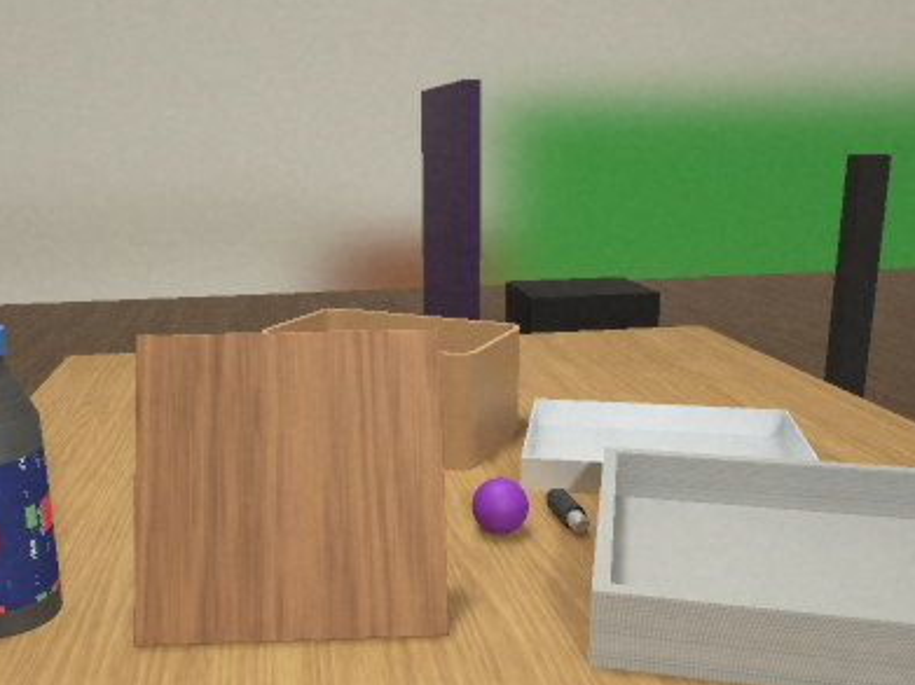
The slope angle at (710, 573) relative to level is 0°.
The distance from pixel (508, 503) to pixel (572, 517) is 4.6 cm.
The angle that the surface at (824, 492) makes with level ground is 90°.
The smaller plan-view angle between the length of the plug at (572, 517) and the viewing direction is 15°.
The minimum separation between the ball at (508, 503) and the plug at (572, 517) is 2.3 cm.
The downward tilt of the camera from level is 13°.
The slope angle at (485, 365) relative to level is 90°.
